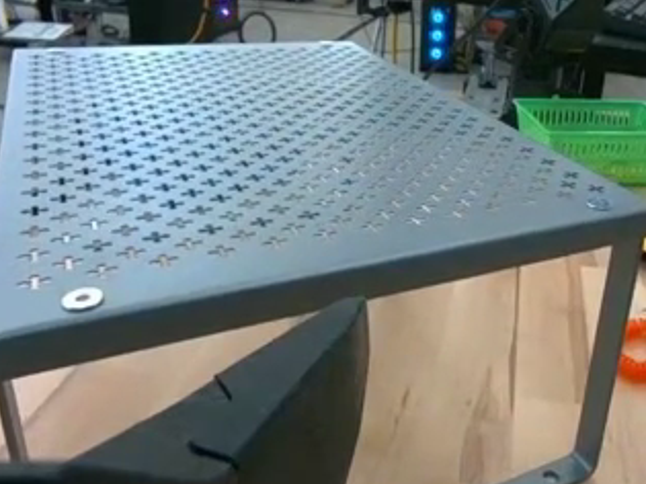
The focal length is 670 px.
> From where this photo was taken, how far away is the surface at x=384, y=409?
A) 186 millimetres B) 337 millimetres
B
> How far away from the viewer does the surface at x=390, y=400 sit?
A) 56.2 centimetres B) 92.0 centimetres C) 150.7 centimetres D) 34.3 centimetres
D
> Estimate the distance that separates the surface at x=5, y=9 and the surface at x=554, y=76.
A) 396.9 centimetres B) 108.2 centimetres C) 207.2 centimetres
A
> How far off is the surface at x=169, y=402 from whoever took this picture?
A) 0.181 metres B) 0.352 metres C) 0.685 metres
B
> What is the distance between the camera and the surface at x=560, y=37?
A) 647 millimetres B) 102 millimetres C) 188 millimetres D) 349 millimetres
A
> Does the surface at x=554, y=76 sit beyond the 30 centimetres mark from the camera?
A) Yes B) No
A
